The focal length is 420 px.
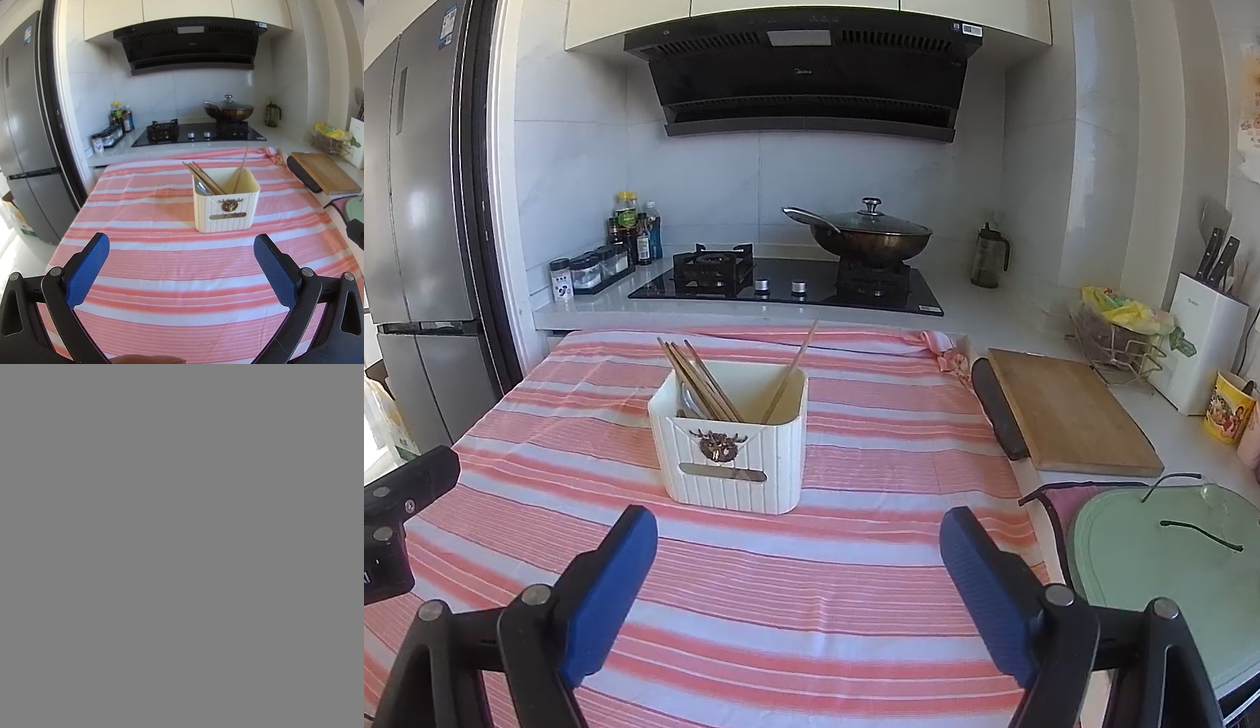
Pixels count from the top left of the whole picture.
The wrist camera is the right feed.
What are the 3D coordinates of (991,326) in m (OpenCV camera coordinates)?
(0.401, -0.089, 0.862)

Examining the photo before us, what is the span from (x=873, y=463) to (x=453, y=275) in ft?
3.731

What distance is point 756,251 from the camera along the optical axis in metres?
1.339

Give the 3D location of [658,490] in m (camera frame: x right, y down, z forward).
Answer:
(-0.186, 0.152, 0.460)

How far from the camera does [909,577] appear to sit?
0.365 meters

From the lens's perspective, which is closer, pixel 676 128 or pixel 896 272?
pixel 896 272

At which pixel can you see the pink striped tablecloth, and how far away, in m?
[804,602], 0.340 m

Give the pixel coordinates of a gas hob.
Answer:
[791,281]

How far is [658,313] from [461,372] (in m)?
0.744

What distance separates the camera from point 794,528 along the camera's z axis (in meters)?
0.423

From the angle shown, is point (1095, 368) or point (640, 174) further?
point (640, 174)

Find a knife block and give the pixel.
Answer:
(1208,339)

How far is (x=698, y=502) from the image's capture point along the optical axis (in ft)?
1.448

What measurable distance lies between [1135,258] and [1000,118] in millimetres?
664

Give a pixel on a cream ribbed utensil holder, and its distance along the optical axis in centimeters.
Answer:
[732,451], 40.1 centimeters

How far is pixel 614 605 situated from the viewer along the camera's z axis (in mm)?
79

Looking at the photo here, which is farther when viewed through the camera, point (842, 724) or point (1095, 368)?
point (1095, 368)

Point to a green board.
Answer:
(1181, 555)

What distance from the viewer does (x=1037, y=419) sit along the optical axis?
0.495 meters

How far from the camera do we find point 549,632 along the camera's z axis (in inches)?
2.26

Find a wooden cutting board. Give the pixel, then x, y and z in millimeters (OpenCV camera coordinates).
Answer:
[1067,410], at (370, 61, 515)

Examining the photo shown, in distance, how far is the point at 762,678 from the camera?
267 millimetres

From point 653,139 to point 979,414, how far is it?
1.310 metres
